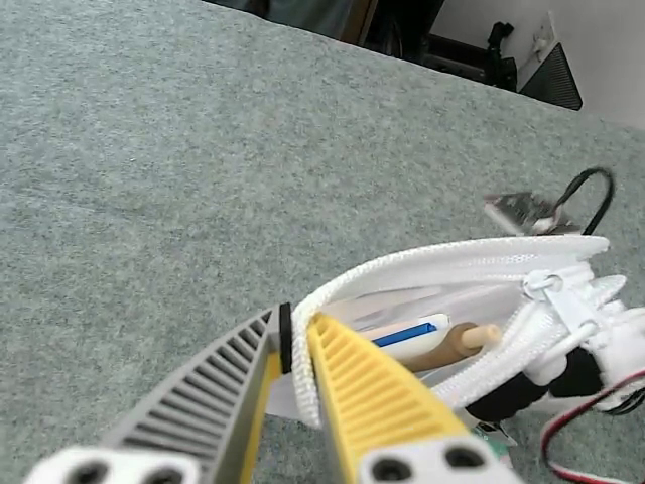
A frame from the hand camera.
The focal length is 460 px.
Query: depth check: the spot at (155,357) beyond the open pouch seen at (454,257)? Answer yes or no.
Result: yes
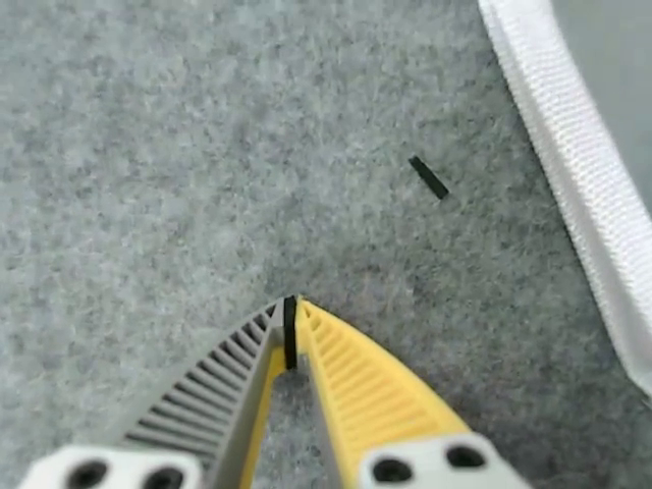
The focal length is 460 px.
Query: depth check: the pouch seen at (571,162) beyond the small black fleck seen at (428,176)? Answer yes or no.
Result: no
